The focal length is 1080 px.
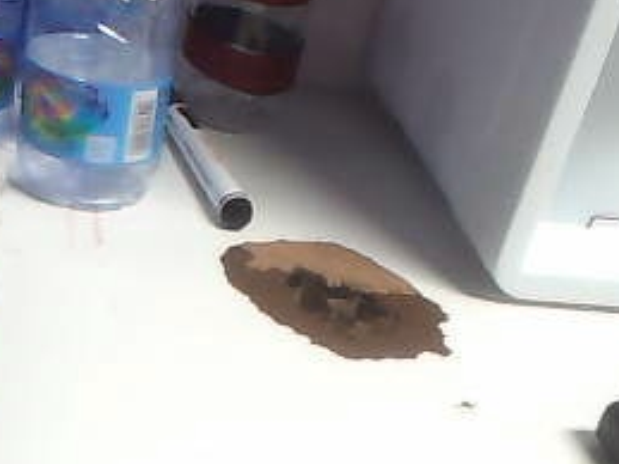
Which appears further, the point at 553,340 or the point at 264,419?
the point at 553,340

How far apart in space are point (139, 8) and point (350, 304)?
0.15 m

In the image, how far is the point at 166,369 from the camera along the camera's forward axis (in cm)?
39.3

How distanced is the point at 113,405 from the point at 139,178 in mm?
160

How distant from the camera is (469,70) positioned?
52.0cm

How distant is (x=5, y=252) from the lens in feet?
1.44

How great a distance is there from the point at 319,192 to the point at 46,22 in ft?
0.51

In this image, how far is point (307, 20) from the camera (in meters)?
0.60

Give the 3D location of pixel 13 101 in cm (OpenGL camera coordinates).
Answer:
(-14.2, 6.3, -51.6)

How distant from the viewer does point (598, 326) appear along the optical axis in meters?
0.48

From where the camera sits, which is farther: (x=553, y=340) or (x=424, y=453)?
(x=553, y=340)

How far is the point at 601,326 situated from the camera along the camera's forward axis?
48.3cm

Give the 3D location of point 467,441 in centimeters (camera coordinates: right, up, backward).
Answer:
(5.7, -7.6, -39.3)

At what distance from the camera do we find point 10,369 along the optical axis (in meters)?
0.37

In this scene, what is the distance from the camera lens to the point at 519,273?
47.5cm

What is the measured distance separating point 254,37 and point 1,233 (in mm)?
193

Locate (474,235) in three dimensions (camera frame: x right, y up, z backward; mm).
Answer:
(73, -2, -489)

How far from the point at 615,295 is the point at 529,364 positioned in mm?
70

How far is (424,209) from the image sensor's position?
1.780ft

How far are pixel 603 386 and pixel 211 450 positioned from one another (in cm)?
17.2

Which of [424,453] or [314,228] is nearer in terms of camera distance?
[424,453]
